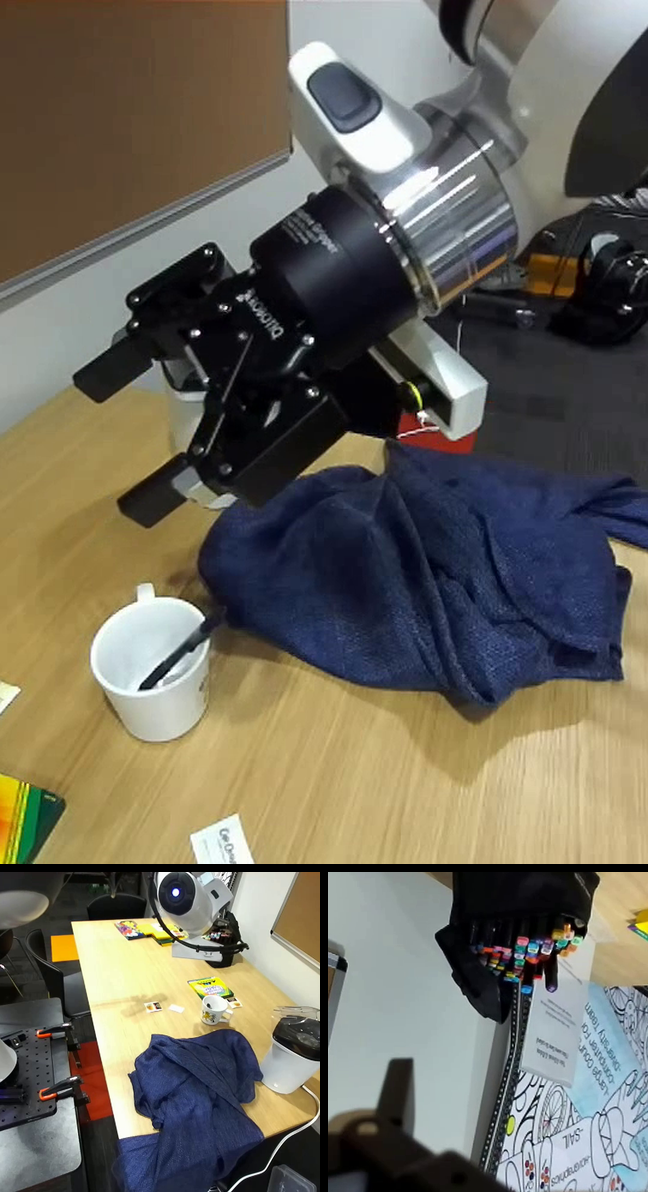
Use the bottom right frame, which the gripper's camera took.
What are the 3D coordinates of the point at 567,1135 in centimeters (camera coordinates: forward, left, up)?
(125.8, -18.6, -24.5)

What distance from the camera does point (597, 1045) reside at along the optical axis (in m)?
1.358

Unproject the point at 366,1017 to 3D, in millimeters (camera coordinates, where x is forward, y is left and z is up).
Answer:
(786, 186, 22)

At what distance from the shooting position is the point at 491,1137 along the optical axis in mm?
1005

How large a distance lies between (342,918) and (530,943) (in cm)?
29.3

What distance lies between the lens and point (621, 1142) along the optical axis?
149.1 centimetres

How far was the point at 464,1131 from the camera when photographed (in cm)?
97.6

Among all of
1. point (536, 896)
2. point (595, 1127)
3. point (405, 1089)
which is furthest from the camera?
point (595, 1127)

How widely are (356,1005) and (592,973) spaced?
2.025 feet

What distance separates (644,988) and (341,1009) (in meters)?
1.088

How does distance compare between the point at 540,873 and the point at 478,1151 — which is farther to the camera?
the point at 478,1151

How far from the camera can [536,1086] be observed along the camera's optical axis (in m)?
1.145

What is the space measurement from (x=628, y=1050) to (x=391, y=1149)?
146.2cm

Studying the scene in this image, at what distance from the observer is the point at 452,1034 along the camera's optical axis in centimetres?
94.0

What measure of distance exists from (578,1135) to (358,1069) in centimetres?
69.6

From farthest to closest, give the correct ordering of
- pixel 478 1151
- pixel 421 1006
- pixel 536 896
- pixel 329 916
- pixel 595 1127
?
pixel 595 1127
pixel 478 1151
pixel 421 1006
pixel 329 916
pixel 536 896

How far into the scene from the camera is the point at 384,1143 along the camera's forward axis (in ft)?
0.362

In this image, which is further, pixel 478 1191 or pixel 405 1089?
pixel 405 1089

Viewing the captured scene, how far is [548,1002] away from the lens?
0.830 metres

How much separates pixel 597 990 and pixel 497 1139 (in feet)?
1.720

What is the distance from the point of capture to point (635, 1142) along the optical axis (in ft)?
5.149

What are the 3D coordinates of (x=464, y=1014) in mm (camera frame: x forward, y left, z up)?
(962, 45, 32)

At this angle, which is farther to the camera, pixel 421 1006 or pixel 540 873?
pixel 421 1006
